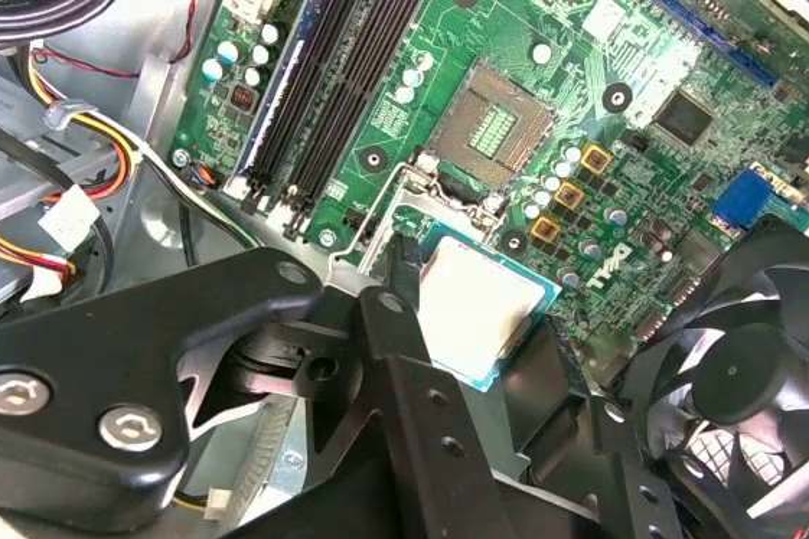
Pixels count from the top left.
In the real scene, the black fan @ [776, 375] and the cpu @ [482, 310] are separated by 9.9 cm, point to point.
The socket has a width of 4.0 cm.
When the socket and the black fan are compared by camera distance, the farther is the socket.
